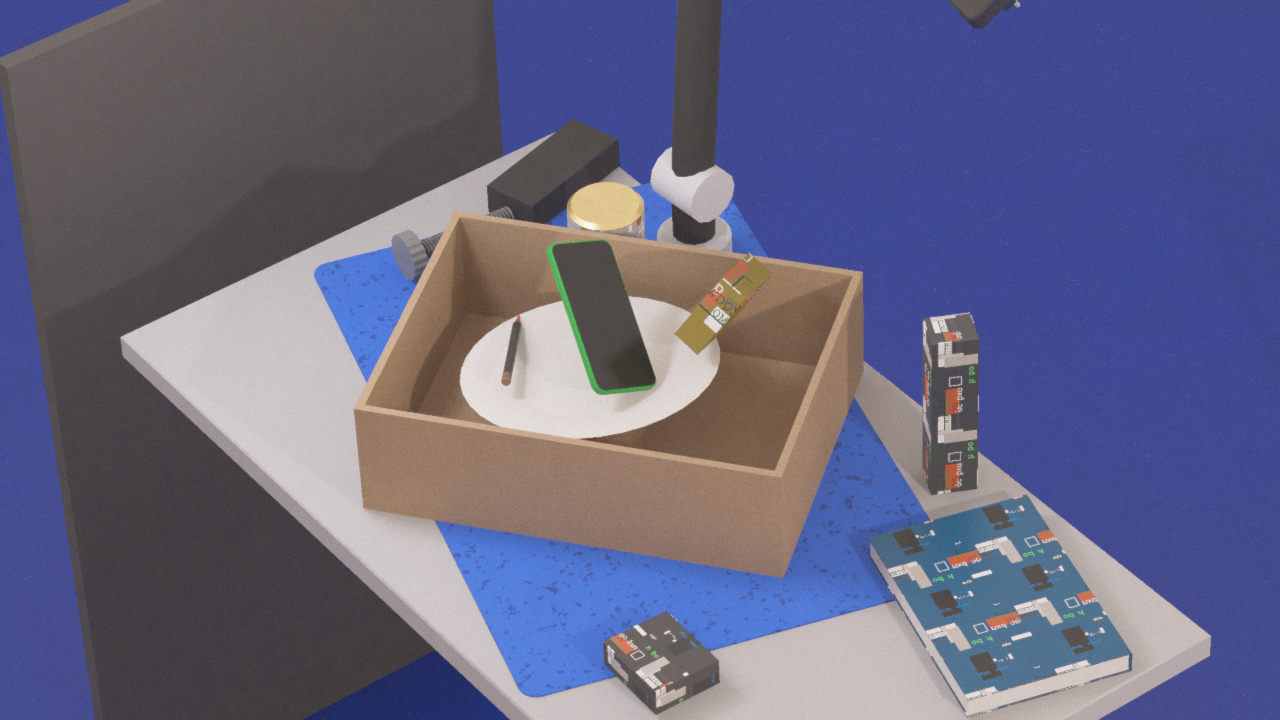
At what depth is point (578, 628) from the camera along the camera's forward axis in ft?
14.068

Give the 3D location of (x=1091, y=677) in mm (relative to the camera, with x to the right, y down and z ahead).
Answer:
(396, 278, 4210)

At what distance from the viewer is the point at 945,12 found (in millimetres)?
6291

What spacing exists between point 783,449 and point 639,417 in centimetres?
15.5

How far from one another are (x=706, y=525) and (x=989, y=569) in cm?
25.7

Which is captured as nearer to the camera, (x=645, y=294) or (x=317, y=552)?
(x=645, y=294)

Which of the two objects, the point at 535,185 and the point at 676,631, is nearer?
the point at 676,631

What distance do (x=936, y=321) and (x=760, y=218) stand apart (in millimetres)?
1657

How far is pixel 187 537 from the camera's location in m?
5.043

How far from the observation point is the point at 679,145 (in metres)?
4.585

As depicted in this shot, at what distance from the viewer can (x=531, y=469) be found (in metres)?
4.332

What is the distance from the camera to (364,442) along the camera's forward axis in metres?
4.370

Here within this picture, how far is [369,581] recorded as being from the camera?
437.5cm

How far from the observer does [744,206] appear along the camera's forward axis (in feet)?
19.644

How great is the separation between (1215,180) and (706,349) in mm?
1694

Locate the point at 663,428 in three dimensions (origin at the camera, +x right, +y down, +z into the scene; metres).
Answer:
(0.022, 0.064, 4.491)

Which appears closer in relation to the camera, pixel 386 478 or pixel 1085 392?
pixel 386 478
